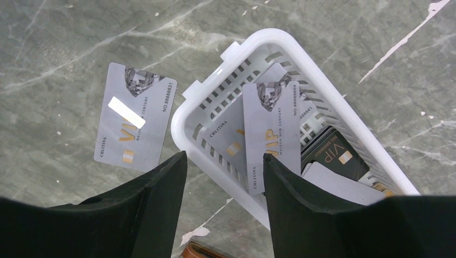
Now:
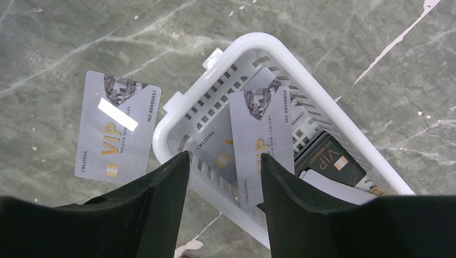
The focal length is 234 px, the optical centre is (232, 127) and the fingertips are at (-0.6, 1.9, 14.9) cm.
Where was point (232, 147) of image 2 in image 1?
[243, 136]
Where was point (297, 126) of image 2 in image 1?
[305, 119]
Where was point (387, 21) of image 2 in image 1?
[392, 23]
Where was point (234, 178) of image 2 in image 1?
[243, 165]
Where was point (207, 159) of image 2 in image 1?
[219, 147]
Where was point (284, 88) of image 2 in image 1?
[294, 83]
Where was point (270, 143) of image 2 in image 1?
[279, 134]
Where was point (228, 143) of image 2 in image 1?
[239, 132]
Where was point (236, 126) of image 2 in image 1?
[248, 116]
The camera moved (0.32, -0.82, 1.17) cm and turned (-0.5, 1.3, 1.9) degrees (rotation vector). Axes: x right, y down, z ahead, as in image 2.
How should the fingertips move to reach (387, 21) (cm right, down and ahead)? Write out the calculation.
Match in image 1: (392, 23)
Lens distortion: small
With the camera's turn undone = (392, 23) rotated by (0.5, -1.3, -1.9) degrees = (381, 17)
Disparity in x = 381 - 387 = -6 px, too small to triangulate
Depth ≈ 18.7 cm
Right of the camera ≈ 12.6 cm
Down from the camera ≈ -8.6 cm
From the fingertips = (right, down, depth) - fingertips = (12.6, -8.6, 18.7) - (-0.6, 1.9, 14.9) = (13.2, -10.5, 3.8) cm
Between the fingers? no
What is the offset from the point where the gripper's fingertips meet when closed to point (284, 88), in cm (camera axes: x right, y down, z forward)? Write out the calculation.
Match in image 1: (294, 83)
Lens distortion: small
With the camera's turn undone = (294, 83) rotated by (0.5, -1.3, -1.9) degrees = (287, 79)
Disparity in y = 79 - 88 = -9 px, too small to triangulate
Depth ≈ 17.6 cm
Right of the camera = (x - centre x) × depth / focal length = (284 - 232) × 17.6 / 234 = 3.9 cm
Down from the camera = (y - centre y) × depth / focal length = (88 - 127) × 17.6 / 234 = -2.9 cm
From the fingertips = (right, down, depth) - fingertips = (3.9, -2.9, 17.6) - (-0.6, 1.9, 14.9) = (4.5, -4.8, 2.7) cm
Between the fingers? no
